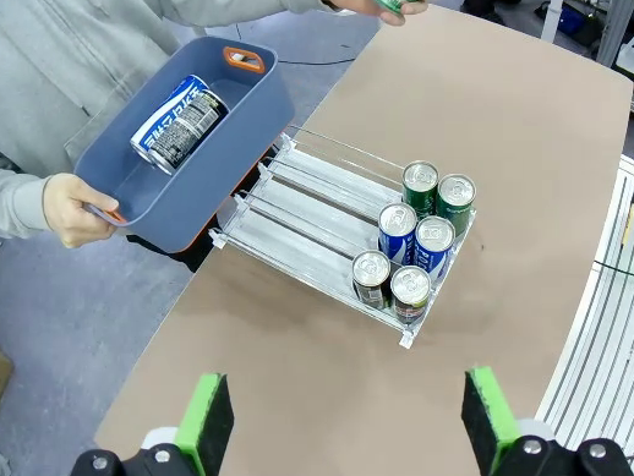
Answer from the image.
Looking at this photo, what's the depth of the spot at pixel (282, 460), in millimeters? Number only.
593

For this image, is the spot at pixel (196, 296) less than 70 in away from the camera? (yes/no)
Yes.

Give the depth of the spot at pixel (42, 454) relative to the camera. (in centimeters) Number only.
149.2

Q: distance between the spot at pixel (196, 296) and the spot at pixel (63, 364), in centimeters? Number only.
139.6

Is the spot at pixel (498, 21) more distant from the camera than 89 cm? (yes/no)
Yes.

